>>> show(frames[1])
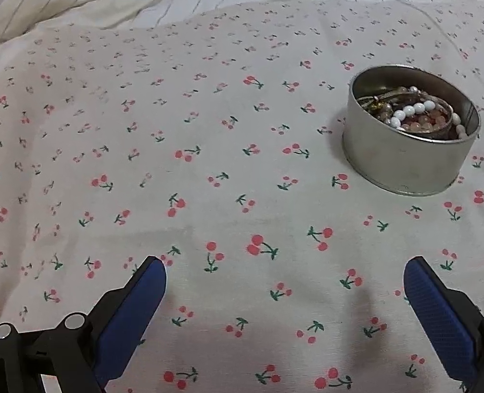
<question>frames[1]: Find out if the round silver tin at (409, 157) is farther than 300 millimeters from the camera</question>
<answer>nope</answer>
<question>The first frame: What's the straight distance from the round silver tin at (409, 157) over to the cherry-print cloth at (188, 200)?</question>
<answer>About 146 millimeters apart.</answer>
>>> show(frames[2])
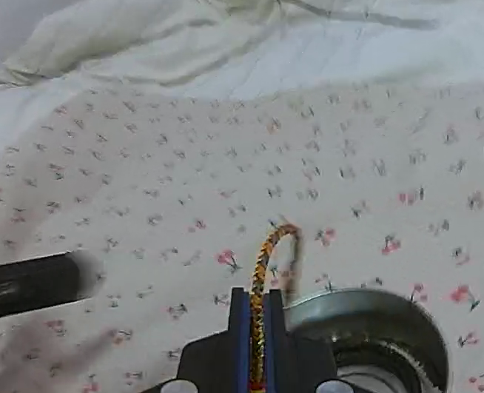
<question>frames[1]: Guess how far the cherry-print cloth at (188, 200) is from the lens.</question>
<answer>Maybe 200 millimeters.</answer>
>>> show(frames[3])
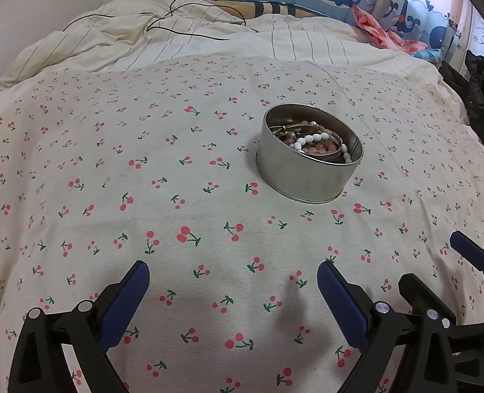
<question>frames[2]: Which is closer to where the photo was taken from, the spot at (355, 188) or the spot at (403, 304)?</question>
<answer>The closer one is the spot at (403, 304).</answer>
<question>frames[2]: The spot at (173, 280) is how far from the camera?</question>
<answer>It's about 321 millimeters away.</answer>
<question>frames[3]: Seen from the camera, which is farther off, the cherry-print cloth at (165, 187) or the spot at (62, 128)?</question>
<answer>The spot at (62, 128).</answer>
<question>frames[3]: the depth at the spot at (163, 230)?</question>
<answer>About 153 millimeters from the camera.</answer>
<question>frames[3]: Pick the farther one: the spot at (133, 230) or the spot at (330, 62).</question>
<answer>The farther one is the spot at (330, 62).</answer>
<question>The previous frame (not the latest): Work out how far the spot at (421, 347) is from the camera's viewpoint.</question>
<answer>189 millimeters.</answer>
